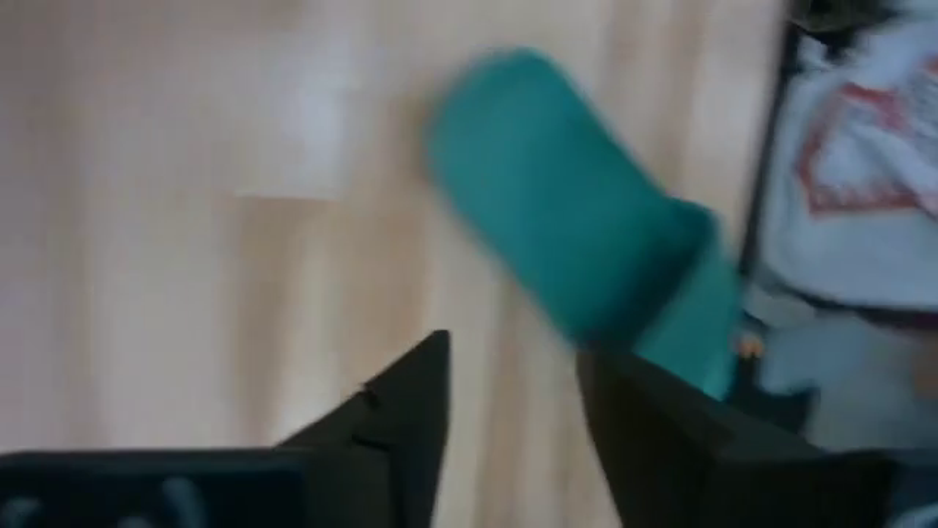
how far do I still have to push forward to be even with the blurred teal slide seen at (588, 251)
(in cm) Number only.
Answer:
15.9
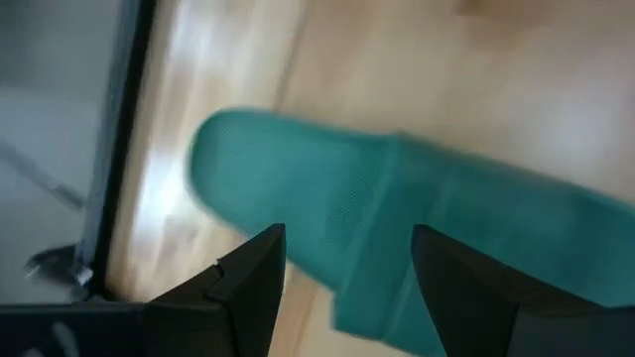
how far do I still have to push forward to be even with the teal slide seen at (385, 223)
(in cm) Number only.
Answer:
3.0
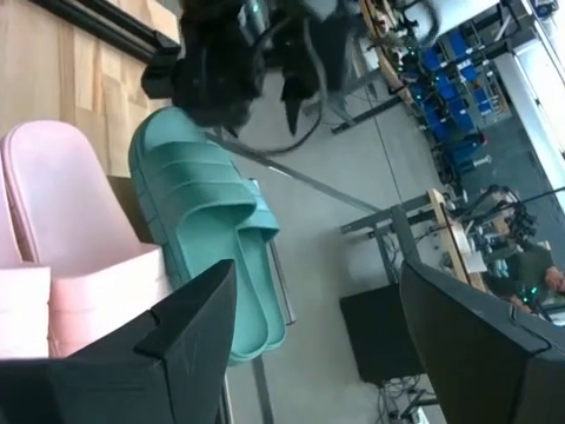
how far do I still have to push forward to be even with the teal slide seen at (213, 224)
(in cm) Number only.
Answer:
29.8
